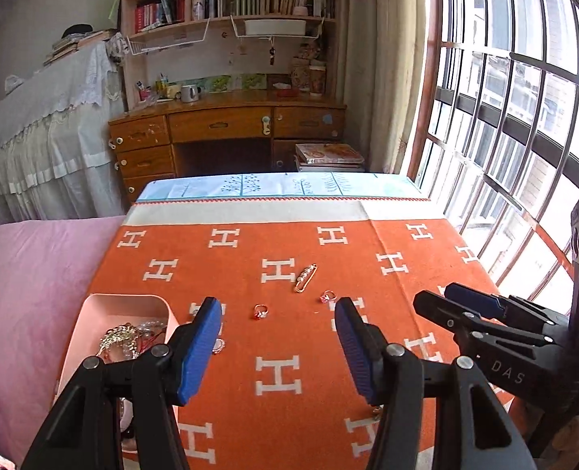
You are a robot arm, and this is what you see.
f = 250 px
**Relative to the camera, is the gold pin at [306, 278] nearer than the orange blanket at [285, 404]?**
No.

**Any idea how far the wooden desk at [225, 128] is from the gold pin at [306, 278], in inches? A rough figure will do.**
38in.

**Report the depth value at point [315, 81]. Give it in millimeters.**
1139mm.

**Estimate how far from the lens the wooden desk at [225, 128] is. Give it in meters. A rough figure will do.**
1.06m.

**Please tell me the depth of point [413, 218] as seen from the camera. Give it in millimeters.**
454mm.

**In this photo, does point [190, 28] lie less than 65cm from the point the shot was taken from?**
No.

